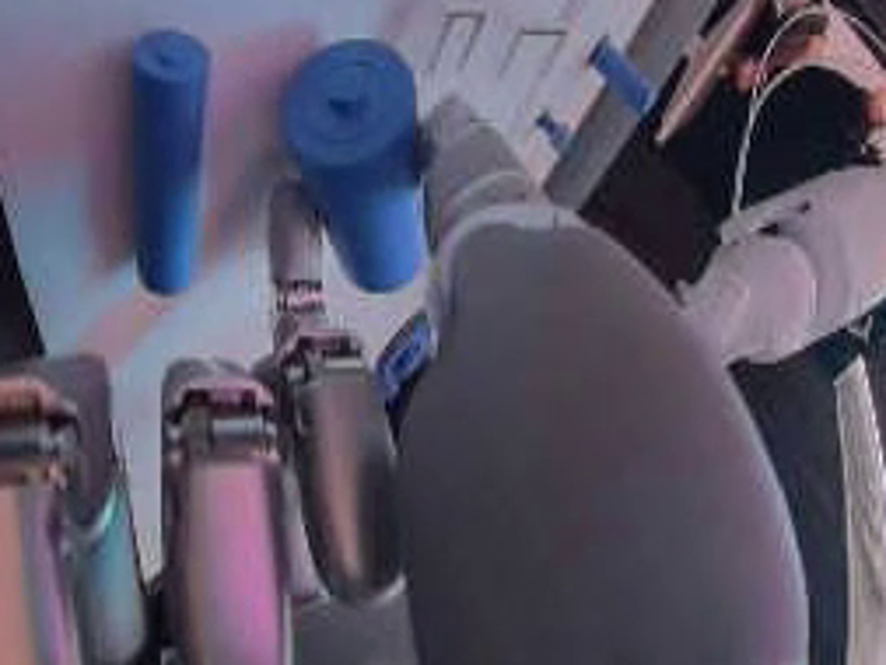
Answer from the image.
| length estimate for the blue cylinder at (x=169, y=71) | 1.9 inches |
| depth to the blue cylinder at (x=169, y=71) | 2.8 inches |
